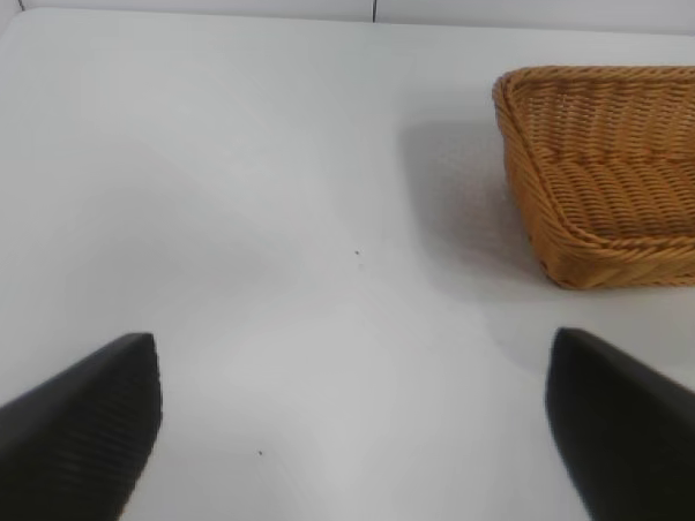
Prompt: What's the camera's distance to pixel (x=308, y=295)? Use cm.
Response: 44.4 cm

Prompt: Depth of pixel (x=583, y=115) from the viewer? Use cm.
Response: 50.6 cm

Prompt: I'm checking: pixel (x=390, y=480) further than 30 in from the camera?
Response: No

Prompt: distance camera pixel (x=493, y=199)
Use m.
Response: 0.513 m

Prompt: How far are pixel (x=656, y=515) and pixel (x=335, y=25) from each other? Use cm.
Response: 65.7 cm

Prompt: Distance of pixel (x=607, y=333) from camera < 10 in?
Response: No

